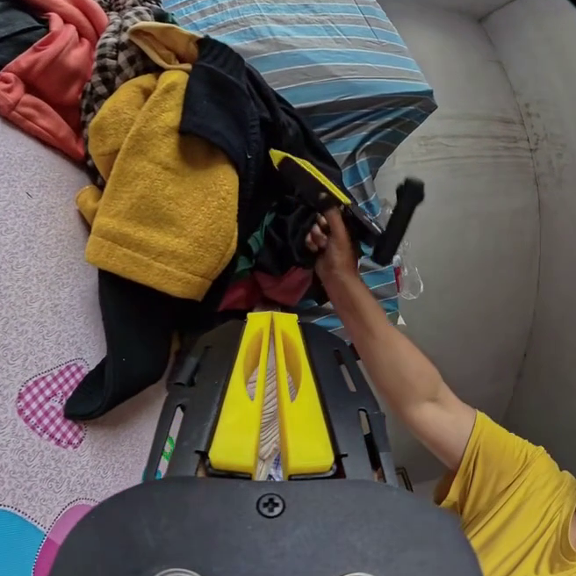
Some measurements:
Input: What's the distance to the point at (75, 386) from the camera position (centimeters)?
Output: Estimated at 21.1 centimeters.
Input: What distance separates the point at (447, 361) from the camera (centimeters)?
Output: Somewhere near 210.7 centimeters.
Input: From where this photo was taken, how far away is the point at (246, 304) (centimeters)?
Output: The camera is 59.7 centimeters from the point at (246, 304).
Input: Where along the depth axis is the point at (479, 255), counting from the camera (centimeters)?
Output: That's 183.3 centimeters.
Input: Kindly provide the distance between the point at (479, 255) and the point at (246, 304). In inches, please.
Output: Just about 87.7 inches.
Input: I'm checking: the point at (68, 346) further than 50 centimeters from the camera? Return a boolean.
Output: False
